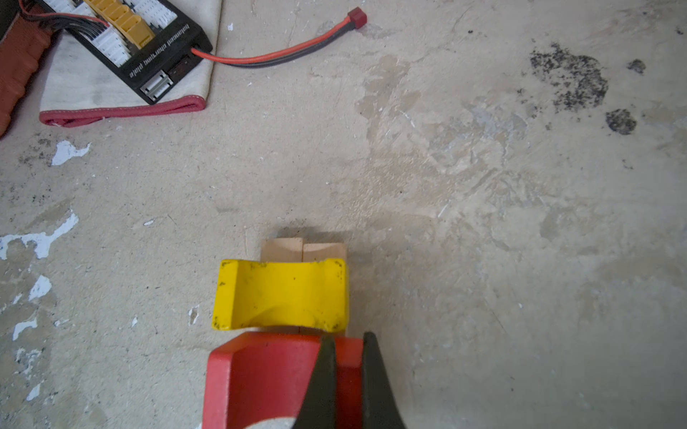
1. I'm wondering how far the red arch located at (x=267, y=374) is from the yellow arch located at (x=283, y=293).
~1.2 inches
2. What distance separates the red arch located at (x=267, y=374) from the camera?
~4.1 inches
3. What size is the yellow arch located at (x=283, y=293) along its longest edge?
~2.3 inches
